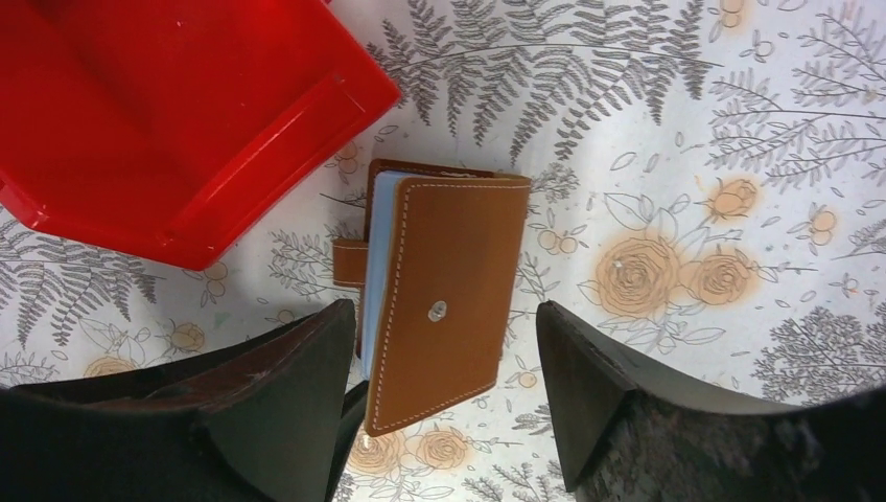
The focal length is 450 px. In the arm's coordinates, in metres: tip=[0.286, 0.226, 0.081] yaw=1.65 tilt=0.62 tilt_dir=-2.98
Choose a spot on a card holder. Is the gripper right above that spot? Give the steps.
Card holder: at (453, 211)
Going straight down, the gripper lands at: (451, 279)
Error right in the picture ≈ 0.001 m
Error up in the picture ≈ 0.028 m
Picture right, in the arm's axes = (cos(yaw), sin(yaw)) = (cos(1.65), sin(1.65)) = (-0.079, 0.997)
Picture up, in the arm's axes = (-sin(yaw), cos(yaw)) = (-0.997, -0.079)
Move = error right · picture right + error up · picture up = 0.001 · (-0.079, 0.997) + 0.028 · (-0.997, -0.079) = (-0.028, -0.001) m
Goal = tip + move = (0.286, 0.226) + (-0.028, -0.001) = (0.258, 0.225) m
Length of the move = √((-0.028)² + (-0.001)²) = 0.028 m
Lined up (within 0.02 m)? 0.028 ≥ 0.02, so no
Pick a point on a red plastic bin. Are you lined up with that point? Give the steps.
Red plastic bin: at (180, 101)
Going straight down, the gripper lands at: (451, 279)
Error right in the picture ≈ -0.128 m
Error up in the picture ≈ 0.073 m
Picture right, in the arm's axes = (cos(yaw), sin(yaw)) = (cos(1.65), sin(1.65)) = (-0.079, 0.997)
Picture up, in the arm's axes = (-sin(yaw), cos(yaw)) = (-0.997, -0.079)
Move = error right · picture right + error up · picture up = -0.128 · (-0.079, 0.997) + 0.073 · (-0.997, -0.079) = (-0.063, -0.133) m
Goal = tip + move = (0.286, 0.226) + (-0.063, -0.133) = (0.223, 0.093) m
Length of the move = √((-0.063)² + (-0.133)²) = 0.147 m
Lined up (within 0.02 m)? 0.147 ≥ 0.02, so no
